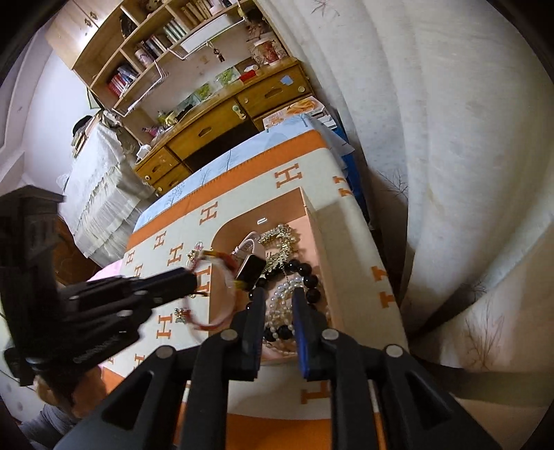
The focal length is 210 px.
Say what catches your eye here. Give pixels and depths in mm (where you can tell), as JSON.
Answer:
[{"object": "wooden bookshelf", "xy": [139, 52]}, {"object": "pearl strand", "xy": [280, 312]}, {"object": "box", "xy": [318, 249], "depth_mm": 195}, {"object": "pale pink strap", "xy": [251, 267], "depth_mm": 226}, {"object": "black bead bracelet", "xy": [305, 273]}, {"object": "white curtain", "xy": [433, 138]}]

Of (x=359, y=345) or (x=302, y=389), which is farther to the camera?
(x=302, y=389)

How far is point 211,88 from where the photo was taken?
47.04 inches

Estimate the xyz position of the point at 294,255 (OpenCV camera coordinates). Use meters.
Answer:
(0.020, 0.020, 0.248)

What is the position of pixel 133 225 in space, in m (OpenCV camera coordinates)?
(-1.146, -0.099, 1.392)

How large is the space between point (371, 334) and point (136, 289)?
19.8cm

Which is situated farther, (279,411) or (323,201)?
(323,201)

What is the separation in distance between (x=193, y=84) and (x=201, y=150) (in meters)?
0.645

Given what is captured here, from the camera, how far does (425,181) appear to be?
16.0cm

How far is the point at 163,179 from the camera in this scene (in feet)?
3.961

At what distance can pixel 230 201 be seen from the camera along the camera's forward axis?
388 millimetres

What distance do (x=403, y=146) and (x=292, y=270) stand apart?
0.265m

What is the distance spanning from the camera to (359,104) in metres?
0.266

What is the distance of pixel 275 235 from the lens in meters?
0.268

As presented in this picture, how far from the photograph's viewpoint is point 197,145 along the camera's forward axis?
1049 mm

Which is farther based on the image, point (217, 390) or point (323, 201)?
point (323, 201)

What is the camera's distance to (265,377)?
18.7 centimetres

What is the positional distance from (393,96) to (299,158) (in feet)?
0.641
